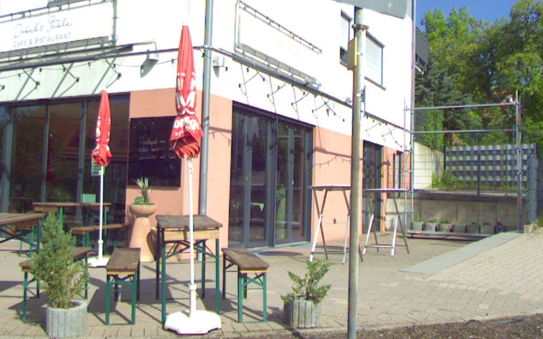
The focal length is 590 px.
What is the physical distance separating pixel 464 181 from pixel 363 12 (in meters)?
22.1

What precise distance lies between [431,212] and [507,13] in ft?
49.6

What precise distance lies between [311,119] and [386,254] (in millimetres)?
3637

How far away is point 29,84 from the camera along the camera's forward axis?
1006 cm

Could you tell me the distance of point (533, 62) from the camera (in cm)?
2510

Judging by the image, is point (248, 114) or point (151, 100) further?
point (248, 114)

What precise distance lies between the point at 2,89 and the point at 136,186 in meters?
3.66

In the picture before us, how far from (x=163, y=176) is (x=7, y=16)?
475 centimetres

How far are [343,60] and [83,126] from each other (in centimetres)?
701

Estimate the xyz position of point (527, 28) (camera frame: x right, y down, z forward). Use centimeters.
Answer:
(1063, -571, 2537)

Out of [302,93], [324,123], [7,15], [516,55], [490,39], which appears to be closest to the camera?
[7,15]

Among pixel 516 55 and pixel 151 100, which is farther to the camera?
pixel 516 55

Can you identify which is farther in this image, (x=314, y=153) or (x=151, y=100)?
(x=314, y=153)

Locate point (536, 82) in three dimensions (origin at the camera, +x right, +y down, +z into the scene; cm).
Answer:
(1105, -353, 2557)

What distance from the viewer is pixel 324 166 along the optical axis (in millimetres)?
13202

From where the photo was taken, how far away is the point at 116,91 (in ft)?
29.9

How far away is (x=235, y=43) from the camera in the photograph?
965 centimetres

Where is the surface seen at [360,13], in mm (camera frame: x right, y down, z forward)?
(606, -1035, 4097)

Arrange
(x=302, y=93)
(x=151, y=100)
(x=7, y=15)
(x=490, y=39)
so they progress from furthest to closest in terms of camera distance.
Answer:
(x=490, y=39) > (x=302, y=93) > (x=7, y=15) > (x=151, y=100)

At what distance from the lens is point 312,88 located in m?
10.3

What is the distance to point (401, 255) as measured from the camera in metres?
10.0

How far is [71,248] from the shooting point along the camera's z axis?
9.32 meters

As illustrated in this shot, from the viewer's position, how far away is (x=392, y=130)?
18006 mm
